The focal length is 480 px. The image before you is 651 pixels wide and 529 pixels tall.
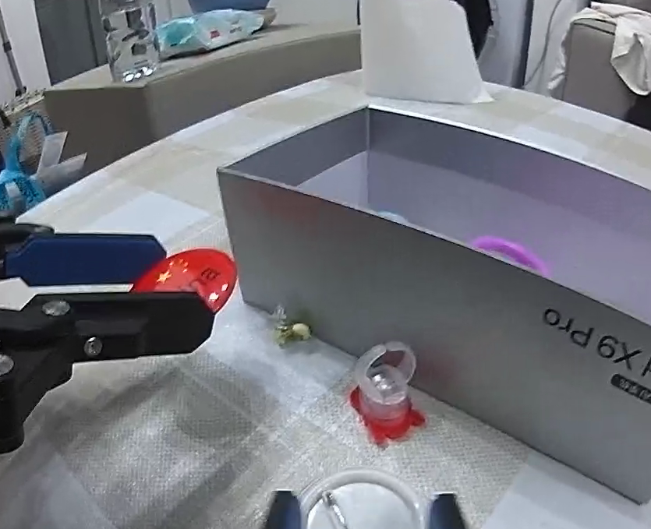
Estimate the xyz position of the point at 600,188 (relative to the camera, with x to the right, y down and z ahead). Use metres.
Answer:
(0.112, -0.038, 0.176)

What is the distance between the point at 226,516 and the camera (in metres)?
0.127

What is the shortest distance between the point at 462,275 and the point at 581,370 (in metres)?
0.042

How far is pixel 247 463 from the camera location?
0.469ft

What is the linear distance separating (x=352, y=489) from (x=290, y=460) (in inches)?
0.97

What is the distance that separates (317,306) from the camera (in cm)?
17.9

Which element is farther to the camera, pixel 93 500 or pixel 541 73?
pixel 541 73

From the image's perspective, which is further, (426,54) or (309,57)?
(309,57)

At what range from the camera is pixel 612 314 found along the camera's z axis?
10.1 cm

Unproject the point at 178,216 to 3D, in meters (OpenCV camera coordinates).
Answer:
(-0.089, -0.032, 0.287)

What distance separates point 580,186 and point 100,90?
53.3cm

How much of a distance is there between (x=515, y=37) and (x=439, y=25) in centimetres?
99.0

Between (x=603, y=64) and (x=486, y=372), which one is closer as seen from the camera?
(x=486, y=372)

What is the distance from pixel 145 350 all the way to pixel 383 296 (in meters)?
0.075

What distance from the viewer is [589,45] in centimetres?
92.3

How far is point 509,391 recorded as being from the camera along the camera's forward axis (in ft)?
0.443

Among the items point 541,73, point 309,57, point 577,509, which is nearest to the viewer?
point 577,509

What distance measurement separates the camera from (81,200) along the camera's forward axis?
0.332 meters

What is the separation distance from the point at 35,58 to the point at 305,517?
162.0 cm

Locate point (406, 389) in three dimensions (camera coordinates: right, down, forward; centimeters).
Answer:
(2.6, 4.0, 15.0)

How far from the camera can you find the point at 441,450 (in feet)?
0.466

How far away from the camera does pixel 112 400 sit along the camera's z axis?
16.9 cm

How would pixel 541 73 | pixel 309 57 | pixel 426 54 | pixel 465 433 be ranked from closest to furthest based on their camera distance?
pixel 465 433, pixel 426 54, pixel 309 57, pixel 541 73
